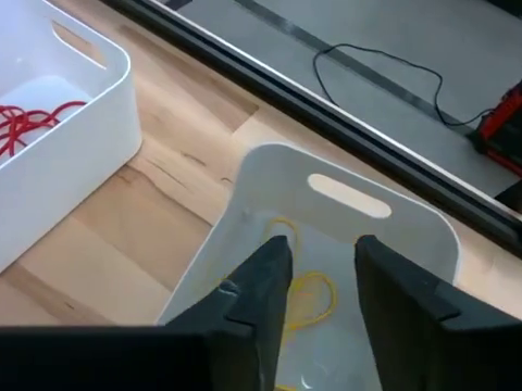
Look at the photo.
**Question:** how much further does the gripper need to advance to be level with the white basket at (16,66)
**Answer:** 21.3 centimetres

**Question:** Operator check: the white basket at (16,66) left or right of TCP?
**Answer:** Left

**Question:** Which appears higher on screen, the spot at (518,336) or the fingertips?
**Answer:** The fingertips

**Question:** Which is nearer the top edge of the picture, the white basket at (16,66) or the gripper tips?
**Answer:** The white basket at (16,66)

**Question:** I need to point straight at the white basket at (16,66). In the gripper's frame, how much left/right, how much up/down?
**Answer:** 24.2 centimetres to the left, 5.2 centimetres up

